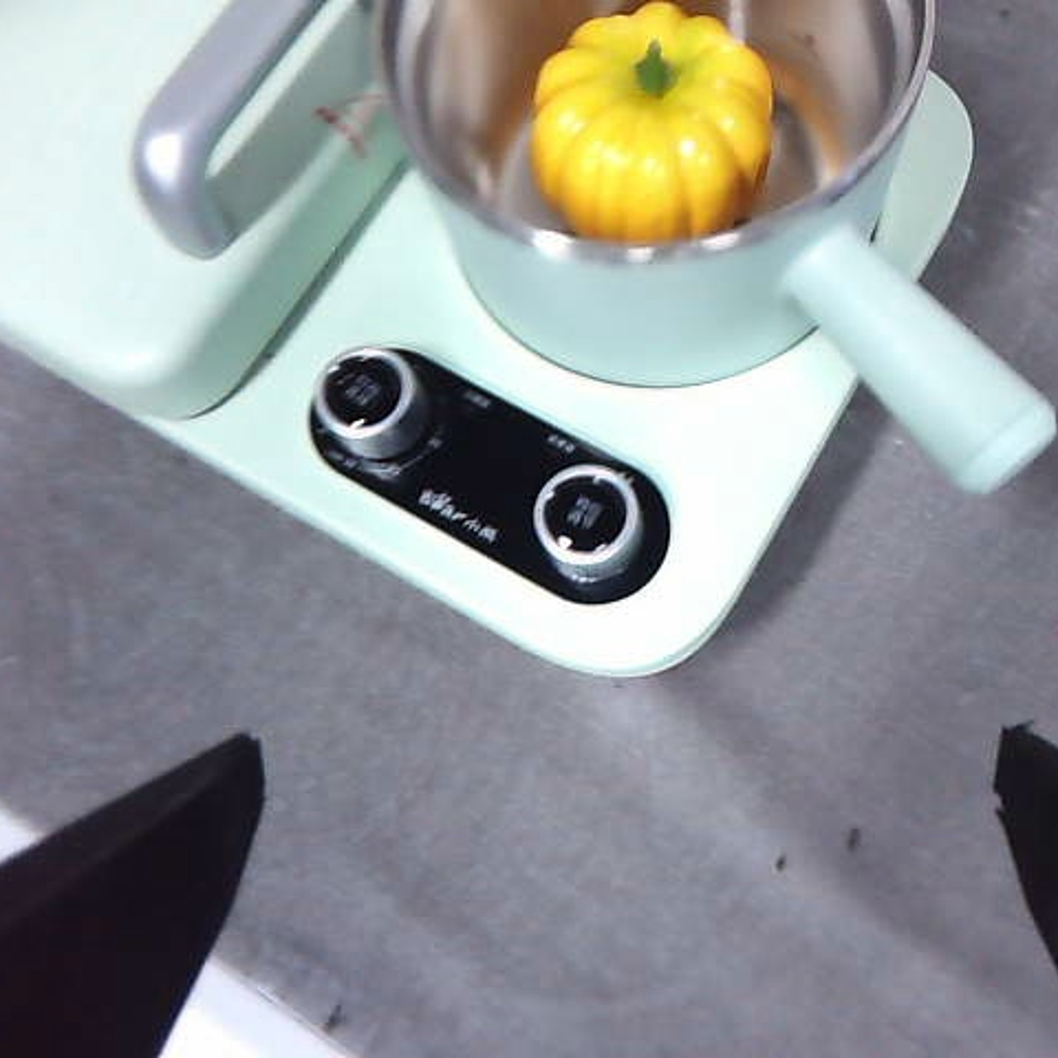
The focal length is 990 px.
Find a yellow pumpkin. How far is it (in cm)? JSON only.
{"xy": [651, 126], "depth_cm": 30.4}
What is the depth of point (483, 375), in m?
0.34
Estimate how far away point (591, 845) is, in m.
0.35
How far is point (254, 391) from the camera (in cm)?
34.8
